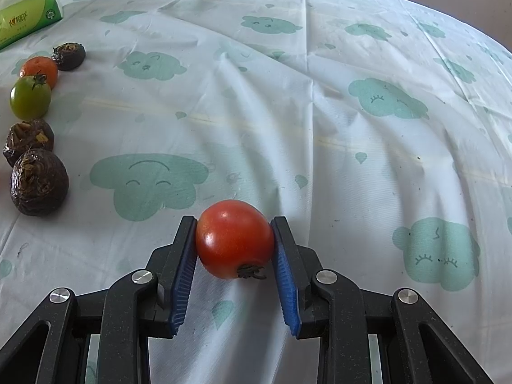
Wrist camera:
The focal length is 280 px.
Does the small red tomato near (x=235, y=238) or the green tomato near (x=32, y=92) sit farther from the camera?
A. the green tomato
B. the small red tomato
A
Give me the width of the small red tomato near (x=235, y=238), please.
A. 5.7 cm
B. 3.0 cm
B
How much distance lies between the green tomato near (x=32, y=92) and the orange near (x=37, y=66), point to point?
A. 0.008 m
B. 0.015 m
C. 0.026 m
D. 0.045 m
D
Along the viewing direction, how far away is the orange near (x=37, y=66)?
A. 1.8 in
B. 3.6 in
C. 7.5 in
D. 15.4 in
C
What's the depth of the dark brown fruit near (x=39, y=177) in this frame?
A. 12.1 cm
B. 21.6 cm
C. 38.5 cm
A
